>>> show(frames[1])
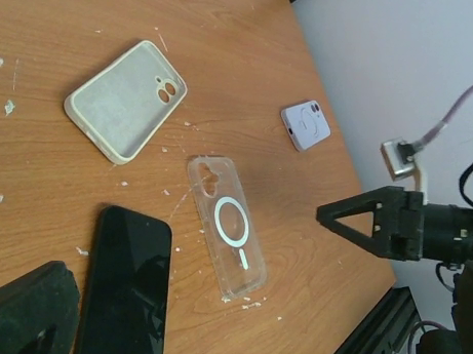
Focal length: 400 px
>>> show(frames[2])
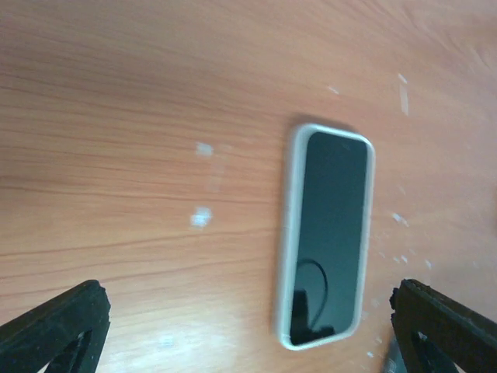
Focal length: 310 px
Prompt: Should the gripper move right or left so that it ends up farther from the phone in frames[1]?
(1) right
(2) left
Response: (1) right

